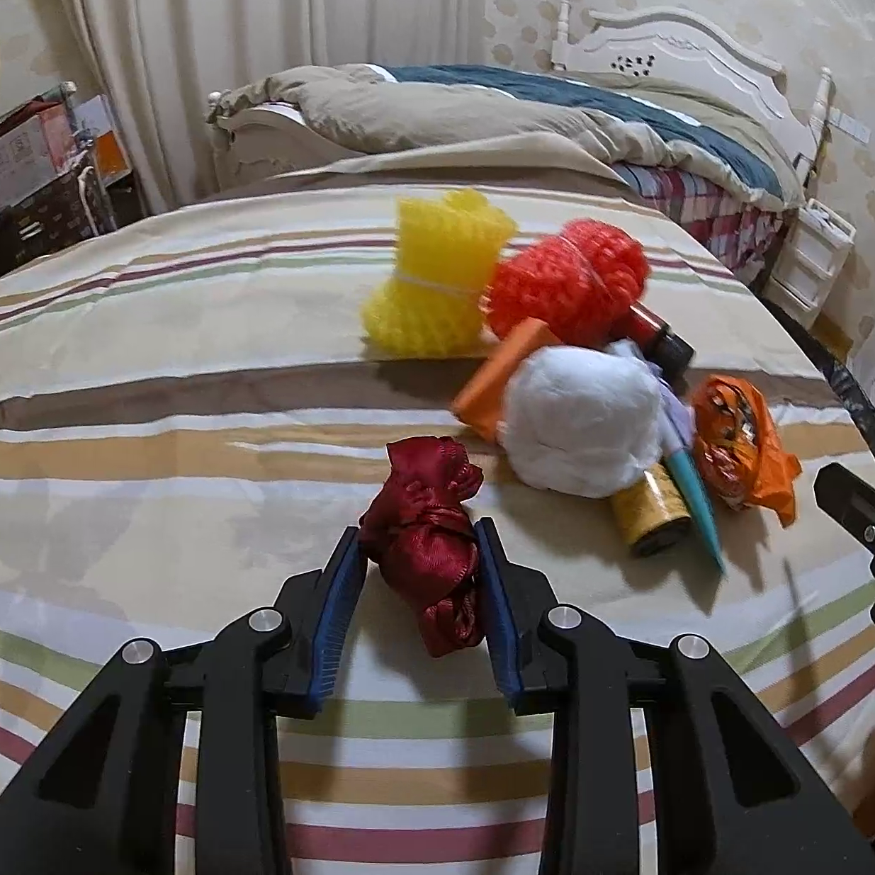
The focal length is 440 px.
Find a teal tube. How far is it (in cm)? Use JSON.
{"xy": [698, 506], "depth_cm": 11.9}
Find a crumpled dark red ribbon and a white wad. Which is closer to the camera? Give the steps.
Crumpled dark red ribbon: pixel (428, 557), depth ≈ 9.8 cm
White wad: pixel (580, 422), depth ≈ 12.3 cm
Depths: 9.8 < 12.3
Answer: crumpled dark red ribbon
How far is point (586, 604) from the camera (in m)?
0.123
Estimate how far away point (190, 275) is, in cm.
24.9
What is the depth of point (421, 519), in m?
0.104
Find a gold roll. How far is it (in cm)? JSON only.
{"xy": [652, 514], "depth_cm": 12.0}
